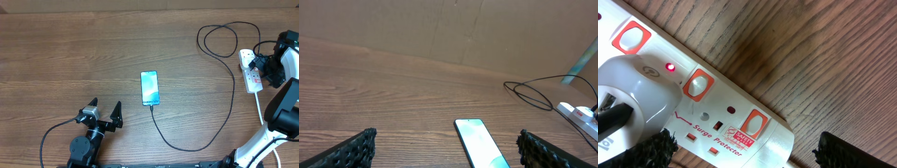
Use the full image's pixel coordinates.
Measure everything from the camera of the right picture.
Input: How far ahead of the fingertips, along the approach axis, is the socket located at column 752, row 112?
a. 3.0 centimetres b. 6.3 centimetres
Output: a
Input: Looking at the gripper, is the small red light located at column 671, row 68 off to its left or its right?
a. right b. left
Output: b
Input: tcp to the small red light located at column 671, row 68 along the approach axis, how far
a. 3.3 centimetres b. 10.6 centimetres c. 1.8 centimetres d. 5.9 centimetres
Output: a
